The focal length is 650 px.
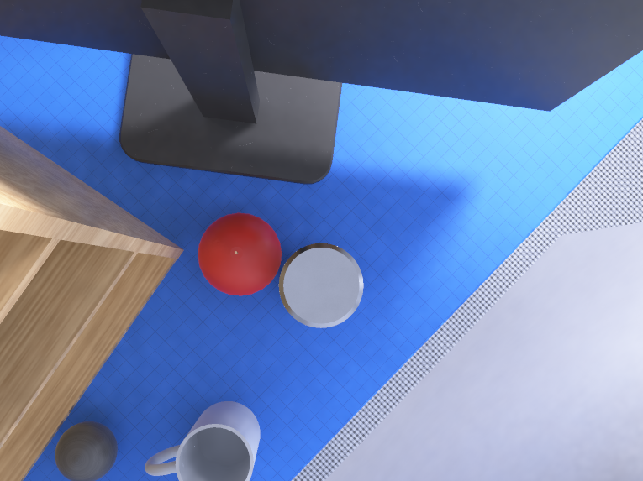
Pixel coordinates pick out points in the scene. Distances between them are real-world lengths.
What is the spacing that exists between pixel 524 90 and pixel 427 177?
0.543 ft

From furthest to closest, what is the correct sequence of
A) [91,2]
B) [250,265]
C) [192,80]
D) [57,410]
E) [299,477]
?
[299,477] → [57,410] → [250,265] → [192,80] → [91,2]

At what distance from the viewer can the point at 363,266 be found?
675mm

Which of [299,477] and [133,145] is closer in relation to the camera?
[133,145]

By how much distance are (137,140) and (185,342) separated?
0.21 metres

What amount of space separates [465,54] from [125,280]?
39.2cm

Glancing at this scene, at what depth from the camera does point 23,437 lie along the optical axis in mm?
640

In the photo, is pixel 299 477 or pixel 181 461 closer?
pixel 181 461

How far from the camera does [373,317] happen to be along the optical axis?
0.67 metres

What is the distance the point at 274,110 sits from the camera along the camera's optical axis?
0.67 m

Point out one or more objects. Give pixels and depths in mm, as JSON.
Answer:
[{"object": "mug", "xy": [213, 451], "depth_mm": 654}, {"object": "monitor", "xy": [324, 43], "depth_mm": 491}, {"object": "can", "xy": [321, 285], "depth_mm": 562}, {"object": "ball", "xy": [86, 452], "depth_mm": 599}]

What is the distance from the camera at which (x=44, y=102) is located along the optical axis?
67.2 centimetres

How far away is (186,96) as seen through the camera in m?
0.67

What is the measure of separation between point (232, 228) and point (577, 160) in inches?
14.69

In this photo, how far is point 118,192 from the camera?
0.67 m

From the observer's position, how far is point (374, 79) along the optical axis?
56.1 centimetres

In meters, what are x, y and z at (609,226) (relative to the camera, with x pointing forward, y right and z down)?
(1.628, 0.725, -0.036)

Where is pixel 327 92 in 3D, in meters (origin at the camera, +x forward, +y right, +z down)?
(0.674, 0.006, -0.154)
